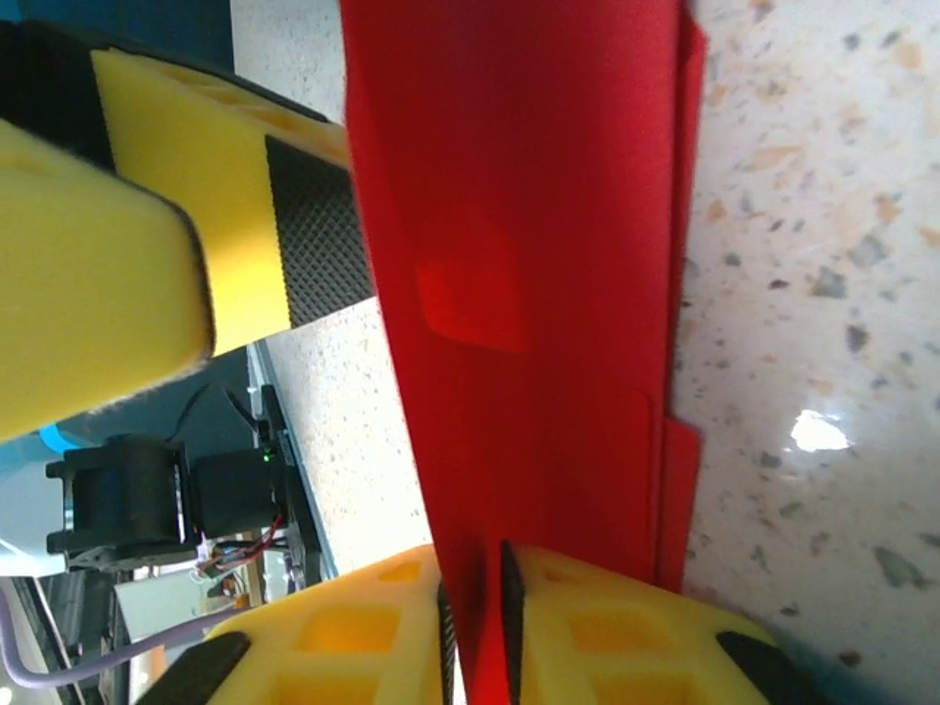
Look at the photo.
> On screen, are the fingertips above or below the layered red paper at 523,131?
Below
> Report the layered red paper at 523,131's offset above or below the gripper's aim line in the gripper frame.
6.5 centimeters up
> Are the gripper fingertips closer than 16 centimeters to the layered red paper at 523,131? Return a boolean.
True
